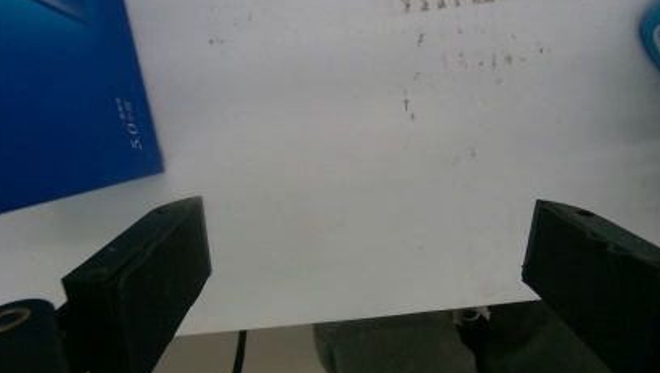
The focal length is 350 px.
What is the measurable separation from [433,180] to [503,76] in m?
0.087

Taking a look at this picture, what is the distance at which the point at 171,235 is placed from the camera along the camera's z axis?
3.09 inches

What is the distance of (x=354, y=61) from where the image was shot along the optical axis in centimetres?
24.5

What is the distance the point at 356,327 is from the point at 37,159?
0.961 ft

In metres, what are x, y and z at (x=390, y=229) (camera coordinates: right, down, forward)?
(0.046, 0.032, 0.266)

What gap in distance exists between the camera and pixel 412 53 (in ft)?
0.799

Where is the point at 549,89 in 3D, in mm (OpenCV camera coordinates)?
(155, -69, 245)

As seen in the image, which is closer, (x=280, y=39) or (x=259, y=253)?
(x=280, y=39)

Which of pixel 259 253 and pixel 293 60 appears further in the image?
pixel 259 253

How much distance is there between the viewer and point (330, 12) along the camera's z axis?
9.45 inches

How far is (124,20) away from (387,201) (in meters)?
0.222

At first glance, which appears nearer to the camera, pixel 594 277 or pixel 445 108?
pixel 594 277

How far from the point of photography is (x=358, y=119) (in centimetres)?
25.2

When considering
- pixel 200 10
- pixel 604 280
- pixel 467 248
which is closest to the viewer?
pixel 604 280

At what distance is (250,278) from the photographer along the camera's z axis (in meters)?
0.275

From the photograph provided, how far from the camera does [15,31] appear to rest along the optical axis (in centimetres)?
15.2

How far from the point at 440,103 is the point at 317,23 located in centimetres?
10.2

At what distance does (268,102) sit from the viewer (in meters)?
0.252

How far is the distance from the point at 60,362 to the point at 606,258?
0.311ft

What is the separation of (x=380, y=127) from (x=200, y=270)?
0.186 meters

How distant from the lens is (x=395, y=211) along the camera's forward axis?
26.3cm

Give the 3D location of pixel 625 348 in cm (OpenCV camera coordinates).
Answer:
(5.5, 3.0, 6.5)

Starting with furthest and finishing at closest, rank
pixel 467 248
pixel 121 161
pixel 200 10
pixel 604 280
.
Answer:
1. pixel 467 248
2. pixel 200 10
3. pixel 121 161
4. pixel 604 280
